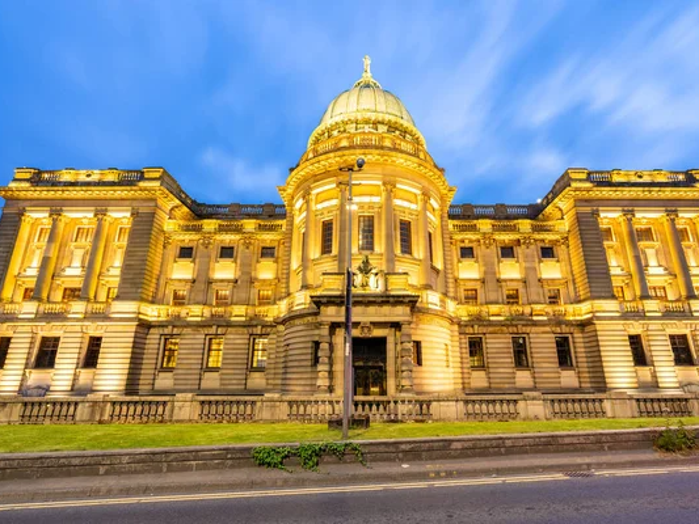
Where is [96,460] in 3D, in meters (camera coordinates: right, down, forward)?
(-5.88, 4.62, 8.86)

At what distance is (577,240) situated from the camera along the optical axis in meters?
31.9

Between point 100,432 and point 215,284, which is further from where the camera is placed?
point 215,284

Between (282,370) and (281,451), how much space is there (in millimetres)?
18074

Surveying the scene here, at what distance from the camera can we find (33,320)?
3054 centimetres

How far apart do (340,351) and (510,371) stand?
16954 millimetres

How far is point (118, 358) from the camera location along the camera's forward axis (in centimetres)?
2949

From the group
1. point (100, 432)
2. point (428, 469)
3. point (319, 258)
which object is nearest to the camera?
point (428, 469)

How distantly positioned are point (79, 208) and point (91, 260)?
17.2 feet

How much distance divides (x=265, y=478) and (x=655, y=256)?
38.7m

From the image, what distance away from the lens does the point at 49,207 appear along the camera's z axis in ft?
112

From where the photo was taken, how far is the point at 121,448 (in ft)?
32.6

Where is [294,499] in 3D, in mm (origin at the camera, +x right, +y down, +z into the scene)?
(-1064, 4645, 7263)

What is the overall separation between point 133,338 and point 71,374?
4885 millimetres

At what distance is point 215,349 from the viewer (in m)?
32.3

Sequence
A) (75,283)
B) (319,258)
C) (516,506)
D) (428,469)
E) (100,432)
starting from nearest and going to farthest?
(516,506) < (428,469) < (100,432) < (319,258) < (75,283)

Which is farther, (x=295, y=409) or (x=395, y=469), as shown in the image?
(x=295, y=409)

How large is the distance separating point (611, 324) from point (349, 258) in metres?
26.2

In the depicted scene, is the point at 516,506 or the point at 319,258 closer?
the point at 516,506

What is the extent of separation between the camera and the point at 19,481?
28.1ft

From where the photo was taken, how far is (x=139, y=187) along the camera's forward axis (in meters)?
33.6

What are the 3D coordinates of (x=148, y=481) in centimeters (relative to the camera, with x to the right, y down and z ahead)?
(-437, 480, 826)

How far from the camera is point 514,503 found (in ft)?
22.0
